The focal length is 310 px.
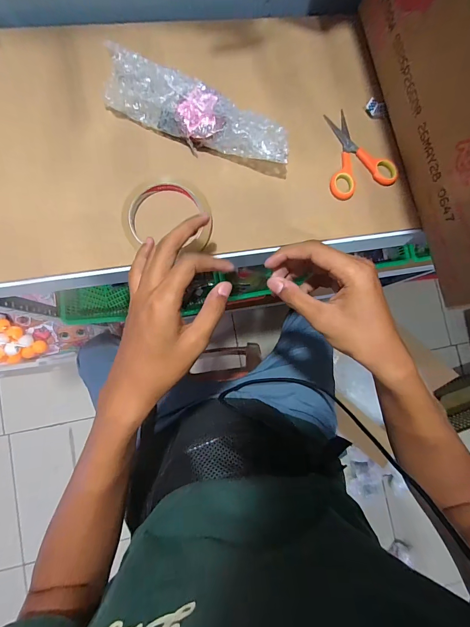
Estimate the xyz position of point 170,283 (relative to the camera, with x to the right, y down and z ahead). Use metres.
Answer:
(-0.051, -0.024, 0.242)

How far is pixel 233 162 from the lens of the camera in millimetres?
362

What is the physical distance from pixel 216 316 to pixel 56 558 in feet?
0.910

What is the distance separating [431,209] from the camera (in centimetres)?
35.0

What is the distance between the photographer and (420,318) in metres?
1.252

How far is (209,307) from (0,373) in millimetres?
1066

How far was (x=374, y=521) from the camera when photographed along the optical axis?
99.9cm

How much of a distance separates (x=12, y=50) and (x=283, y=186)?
347mm

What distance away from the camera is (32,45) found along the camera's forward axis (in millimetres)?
353

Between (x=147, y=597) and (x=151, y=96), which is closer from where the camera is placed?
(x=147, y=597)

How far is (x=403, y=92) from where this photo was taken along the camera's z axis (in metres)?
0.351

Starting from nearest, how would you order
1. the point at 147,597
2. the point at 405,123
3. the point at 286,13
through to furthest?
the point at 147,597
the point at 405,123
the point at 286,13

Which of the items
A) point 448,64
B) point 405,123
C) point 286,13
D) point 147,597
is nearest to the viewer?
point 147,597

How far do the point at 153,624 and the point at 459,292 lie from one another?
1.341 feet

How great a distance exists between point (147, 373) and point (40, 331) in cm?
89.5

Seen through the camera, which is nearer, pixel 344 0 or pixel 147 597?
pixel 147 597

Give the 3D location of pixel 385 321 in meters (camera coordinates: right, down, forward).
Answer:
(0.126, 0.007, 0.256)

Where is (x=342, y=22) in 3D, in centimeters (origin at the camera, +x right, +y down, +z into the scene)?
(13.8, -37.4, 39.3)

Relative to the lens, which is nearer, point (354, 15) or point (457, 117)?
point (457, 117)

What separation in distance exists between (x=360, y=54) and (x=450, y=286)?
12.27 inches

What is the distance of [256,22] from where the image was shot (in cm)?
39.2

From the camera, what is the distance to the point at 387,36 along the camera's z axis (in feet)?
1.163

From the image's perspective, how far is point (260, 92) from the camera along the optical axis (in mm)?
374
